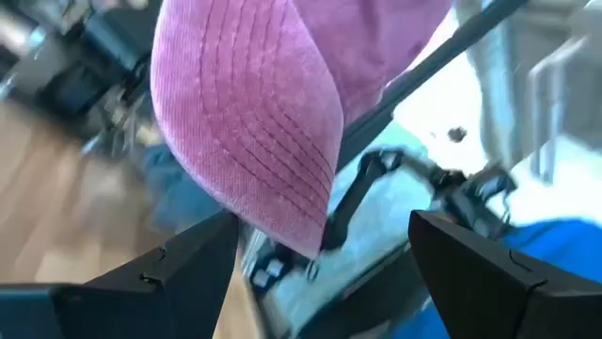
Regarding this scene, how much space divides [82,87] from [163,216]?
20.6cm

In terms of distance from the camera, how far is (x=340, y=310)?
2228 millimetres

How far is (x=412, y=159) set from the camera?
742 millimetres

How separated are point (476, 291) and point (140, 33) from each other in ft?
1.479

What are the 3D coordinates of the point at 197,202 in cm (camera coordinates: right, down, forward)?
(-12.9, 3.8, 37.0)

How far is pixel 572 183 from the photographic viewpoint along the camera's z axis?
8.947 feet

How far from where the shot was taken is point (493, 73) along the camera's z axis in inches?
112.80

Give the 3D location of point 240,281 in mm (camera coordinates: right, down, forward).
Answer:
(-109, 189, 528)

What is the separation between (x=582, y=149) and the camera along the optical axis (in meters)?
2.801

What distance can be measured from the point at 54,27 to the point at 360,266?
2.301 meters

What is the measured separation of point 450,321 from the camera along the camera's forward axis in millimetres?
84

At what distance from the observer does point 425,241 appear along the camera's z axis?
9.5 centimetres

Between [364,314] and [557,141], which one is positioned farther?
[557,141]

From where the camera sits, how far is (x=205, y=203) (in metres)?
0.380

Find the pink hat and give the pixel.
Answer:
(254, 122)

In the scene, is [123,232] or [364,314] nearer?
[123,232]

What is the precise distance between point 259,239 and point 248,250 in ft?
0.090

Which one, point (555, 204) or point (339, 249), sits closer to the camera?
point (339, 249)
